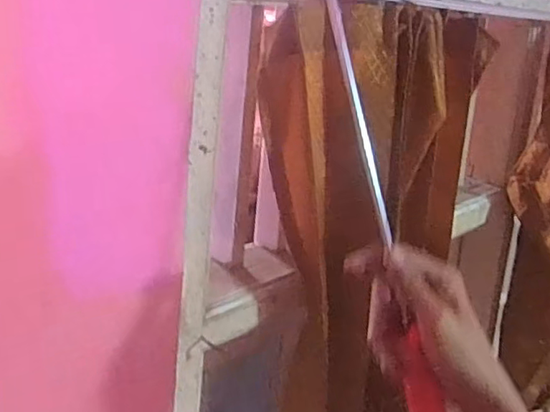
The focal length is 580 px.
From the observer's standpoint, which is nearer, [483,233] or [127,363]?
[127,363]

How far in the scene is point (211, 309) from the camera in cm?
61.6

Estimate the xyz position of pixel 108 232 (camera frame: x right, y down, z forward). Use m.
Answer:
(-0.121, 0.015, 0.464)

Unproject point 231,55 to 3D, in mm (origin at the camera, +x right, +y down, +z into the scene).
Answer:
(-44, -155, 583)

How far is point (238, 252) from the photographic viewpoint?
2.207 ft

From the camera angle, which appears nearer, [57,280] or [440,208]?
[57,280]

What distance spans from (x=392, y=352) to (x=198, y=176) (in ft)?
0.736

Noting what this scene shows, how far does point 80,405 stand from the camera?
1.679 feet

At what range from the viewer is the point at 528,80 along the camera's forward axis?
893 mm

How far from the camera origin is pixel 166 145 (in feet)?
1.514

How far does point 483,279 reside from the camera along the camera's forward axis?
105.2cm

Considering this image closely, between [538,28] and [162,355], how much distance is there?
0.725m

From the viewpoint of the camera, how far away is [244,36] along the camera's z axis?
0.572 metres

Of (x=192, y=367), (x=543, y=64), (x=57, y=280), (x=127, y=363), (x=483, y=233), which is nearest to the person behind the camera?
(x=57, y=280)

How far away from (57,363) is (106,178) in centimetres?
14.3

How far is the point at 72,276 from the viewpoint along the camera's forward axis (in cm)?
46.1

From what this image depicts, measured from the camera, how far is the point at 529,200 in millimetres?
894

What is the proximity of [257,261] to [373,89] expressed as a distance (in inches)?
10.45

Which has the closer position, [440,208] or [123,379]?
[123,379]

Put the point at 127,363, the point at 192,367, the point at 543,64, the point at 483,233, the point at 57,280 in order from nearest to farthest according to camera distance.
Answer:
1. the point at 57,280
2. the point at 127,363
3. the point at 192,367
4. the point at 543,64
5. the point at 483,233

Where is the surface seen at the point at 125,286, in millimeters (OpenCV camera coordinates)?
(-112, 57, 487)

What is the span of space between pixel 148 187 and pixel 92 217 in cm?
4.4

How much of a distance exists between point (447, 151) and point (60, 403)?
437mm
